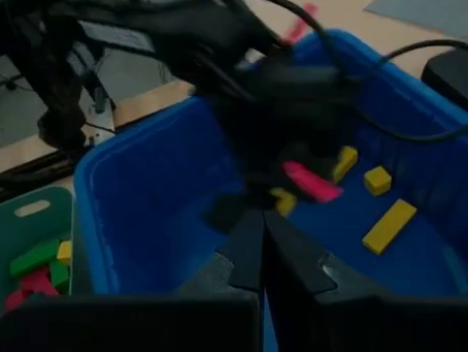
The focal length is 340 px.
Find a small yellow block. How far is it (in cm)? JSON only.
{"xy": [376, 177], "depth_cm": 52.9}
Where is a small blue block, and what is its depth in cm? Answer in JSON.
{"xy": [454, 263], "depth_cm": 44.4}
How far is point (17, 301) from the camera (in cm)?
54.9
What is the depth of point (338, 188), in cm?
56.5
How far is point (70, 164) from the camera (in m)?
0.743
